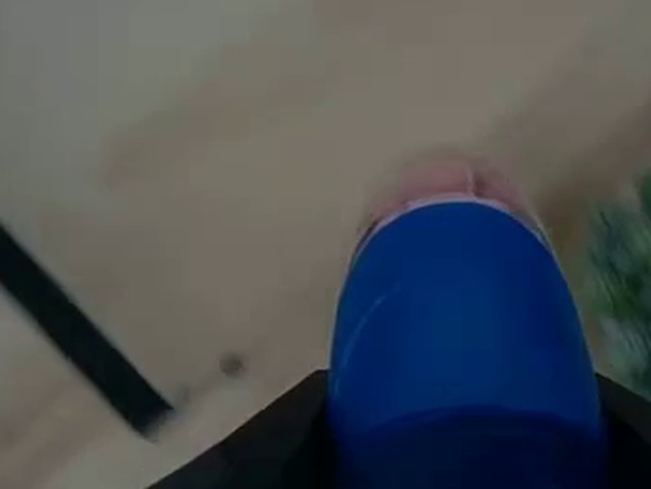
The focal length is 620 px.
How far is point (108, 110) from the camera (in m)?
0.19
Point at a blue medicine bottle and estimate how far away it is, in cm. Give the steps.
Location: (457, 427)
Endpoints: (330, 418), (598, 405)
Size in pixels = √((598 - 330)² + (418 - 405)²) = 268 px
Real size ≈ 3.9 cm
Depth = focal length × real size / size in pixels = 620 × 3.9 / 268 = 9.0 cm
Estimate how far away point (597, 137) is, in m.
0.38
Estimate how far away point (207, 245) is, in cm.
19.8
